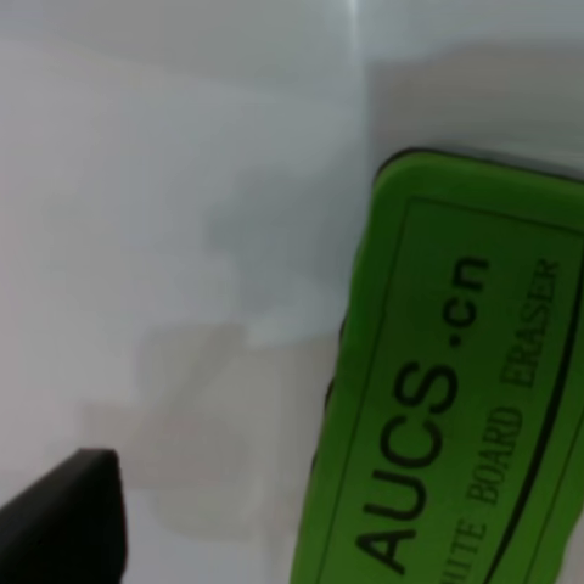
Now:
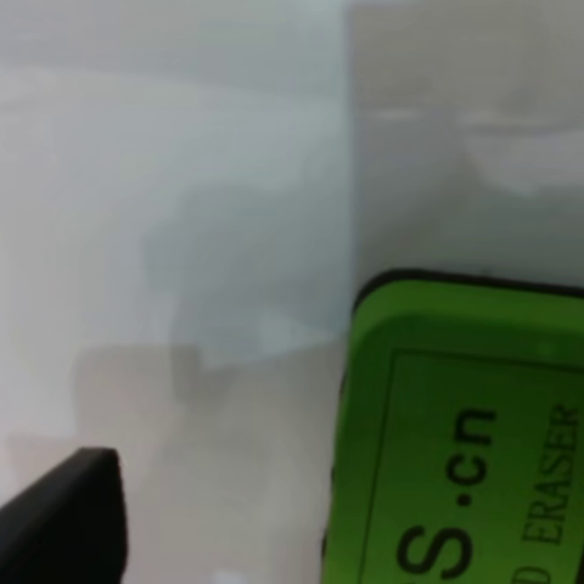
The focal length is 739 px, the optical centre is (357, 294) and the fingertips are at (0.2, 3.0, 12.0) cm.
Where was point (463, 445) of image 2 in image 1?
[459, 289]
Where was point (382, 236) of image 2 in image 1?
[400, 119]
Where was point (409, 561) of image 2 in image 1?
[403, 394]
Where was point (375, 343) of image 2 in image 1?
[393, 190]
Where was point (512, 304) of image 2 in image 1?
[509, 173]
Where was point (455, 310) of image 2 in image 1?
[461, 170]
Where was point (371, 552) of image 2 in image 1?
[373, 383]
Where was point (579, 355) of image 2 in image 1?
[562, 216]
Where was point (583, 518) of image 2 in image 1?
[553, 366]
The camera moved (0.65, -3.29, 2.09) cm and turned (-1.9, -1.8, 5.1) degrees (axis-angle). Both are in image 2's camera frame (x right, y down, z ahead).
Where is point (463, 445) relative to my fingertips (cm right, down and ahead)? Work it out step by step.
Match in image 1: (459, 289)
Lens distortion: small
Corrected for the turn = (459, 289) rotated by (1.9, 1.8, -5.1) degrees = (481, 254)
Parallax in y = 254 - 445 = -191 px
Pixels from centre = 254 - 294 = -40 px
Depth = (focal length · move down - pixels from centre · move ahead) / parallax = (739 · (-3.29) - (-40) · 2.09) / (-191) = (-2431.31 - (-83.6)) / (-191) = -2347.71 / (-191) = 12.3 cm
Right of the camera = (x - centre x) · depth / focal length = (463 - 357) · 12.3 / 739 = 1.8 cm
Down from the camera = (y - centre y) · depth / focal length = (445 - 294) · 12.3 / 739 = 2.5 cm
From the fingertips = (right, down, depth) - fingertips = (1.8, 2.5, 12.3) - (0.2, 3.0, 12.0) = (1.6, -0.5, 0.3) cm
Between the fingers? yes
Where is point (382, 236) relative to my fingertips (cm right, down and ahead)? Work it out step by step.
Match in image 1: (400, 119)
Lens distortion: small
Corrected for the turn = (400, 119) rotated by (1.9, 1.8, -5.1) degrees = (407, 88)
Parallax in y = 88 - 236 = -148 px
Pixels from centre = 88 - 294 = -206 px
Depth = (focal length · move down - pixels from centre · move ahead) / parallax = (739 · (-3.29) - (-206) · 2.09) / (-148) = (-2431.31 - (-430.54)) / (-148) = -2000.77 / (-148) = 13.5 cm
Right of the camera = (x - centre x) · depth / focal length = (382 - 357) · 13.5 / 739 = 0.5 cm
Down from the camera = (y - centre y) · depth / focal length = (236 - 294) · 13.5 / 739 = -1.1 cm
From the fingertips = (right, down, depth) - fingertips = (0.5, -1.1, 13.5) - (0.2, 3.0, 12.0) = (0.3, -4.1, 1.5) cm
Between the fingers? no
